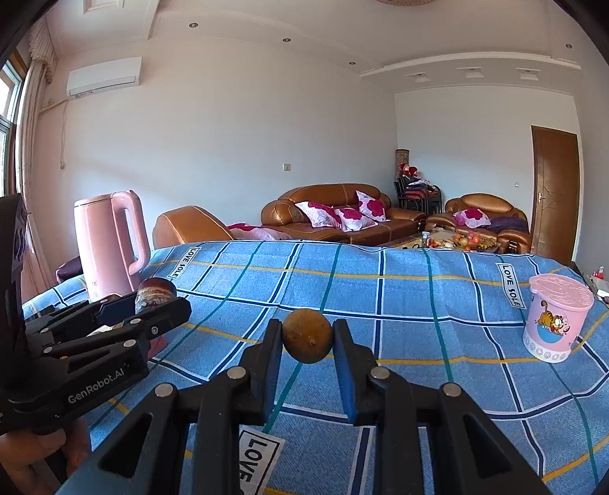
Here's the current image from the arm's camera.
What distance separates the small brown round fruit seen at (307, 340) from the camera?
About 10.6 centimetres

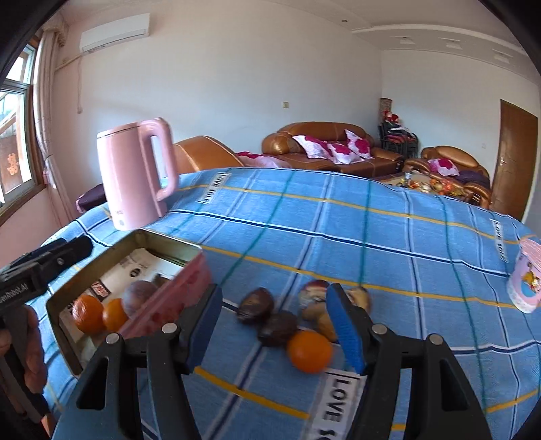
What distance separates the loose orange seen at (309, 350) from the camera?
About 13.9 centimetres

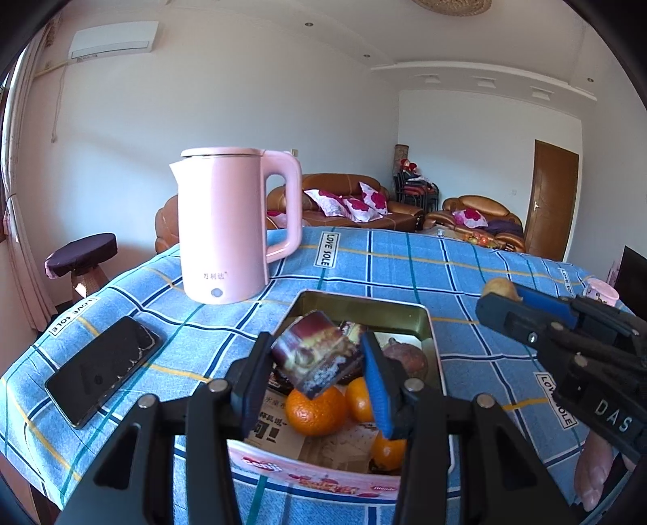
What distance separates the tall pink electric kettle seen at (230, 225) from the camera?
About 30.8 centimetres

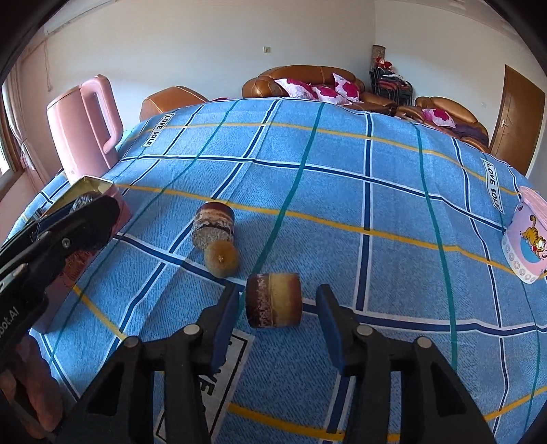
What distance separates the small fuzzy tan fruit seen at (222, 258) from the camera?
About 13.8 centimetres

